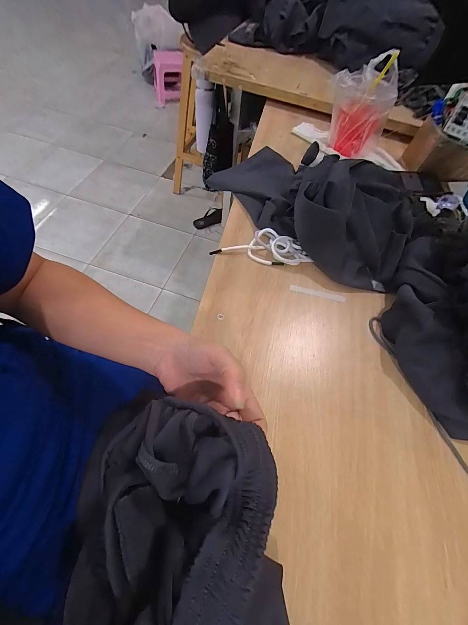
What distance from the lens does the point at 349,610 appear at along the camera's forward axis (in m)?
0.278

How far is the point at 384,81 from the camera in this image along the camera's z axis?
2.051 ft

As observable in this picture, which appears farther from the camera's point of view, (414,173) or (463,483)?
(414,173)

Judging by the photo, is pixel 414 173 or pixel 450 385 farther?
pixel 414 173

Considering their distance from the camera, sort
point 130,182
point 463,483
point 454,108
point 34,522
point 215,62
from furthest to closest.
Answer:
1. point 130,182
2. point 215,62
3. point 454,108
4. point 463,483
5. point 34,522

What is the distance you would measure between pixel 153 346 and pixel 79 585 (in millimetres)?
201

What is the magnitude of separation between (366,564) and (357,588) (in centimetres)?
2.4

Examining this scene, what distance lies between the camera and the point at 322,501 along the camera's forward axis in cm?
32.5

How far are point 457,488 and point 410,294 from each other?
0.256 m

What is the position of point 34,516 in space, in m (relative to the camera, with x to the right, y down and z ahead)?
(-0.211, 0.216, 0.292)

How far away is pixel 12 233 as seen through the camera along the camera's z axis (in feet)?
0.877

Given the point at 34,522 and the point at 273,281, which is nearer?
the point at 34,522

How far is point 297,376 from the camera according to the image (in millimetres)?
404

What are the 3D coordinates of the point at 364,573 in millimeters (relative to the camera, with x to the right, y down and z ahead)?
(139, 279, 295)

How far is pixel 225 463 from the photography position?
0.204m

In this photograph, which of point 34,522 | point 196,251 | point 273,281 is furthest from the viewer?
point 196,251

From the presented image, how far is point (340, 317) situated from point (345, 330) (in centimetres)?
2.4

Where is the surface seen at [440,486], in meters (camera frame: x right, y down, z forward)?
(0.255, 0.214, 0.341)

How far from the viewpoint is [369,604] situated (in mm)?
282

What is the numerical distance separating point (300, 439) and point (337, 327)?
0.189 meters

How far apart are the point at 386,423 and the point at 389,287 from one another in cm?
23.7

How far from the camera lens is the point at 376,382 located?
40.6cm

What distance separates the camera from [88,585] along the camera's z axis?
223 mm
